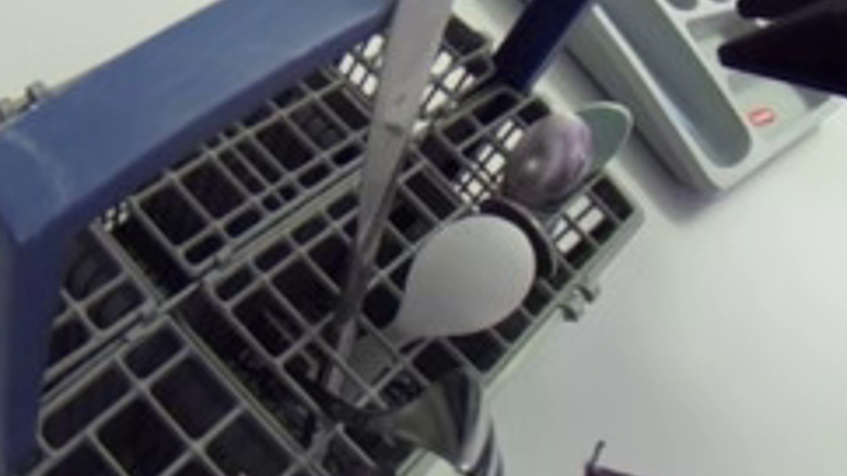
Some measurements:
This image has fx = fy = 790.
From where this photo was taken, how far away is the spoon @ (463, 264)? (in cm) Tell me briefly.
Estimated at 19.7 cm.
Estimate the spoon @ (463, 264)'s real width, not how big it looks in the image. (in cm) Tell me briefly.
3.4 cm wide.
Distance from the blue handle @ (173, 120) to the spoon @ (463, 264)? (in cm) Tell me briefly.
Estimated: 10.4 cm.
Estimate the distance from the camera to the blue handle @ (173, 120). (in cm) Tell me briefly.
That's 10.1 cm.
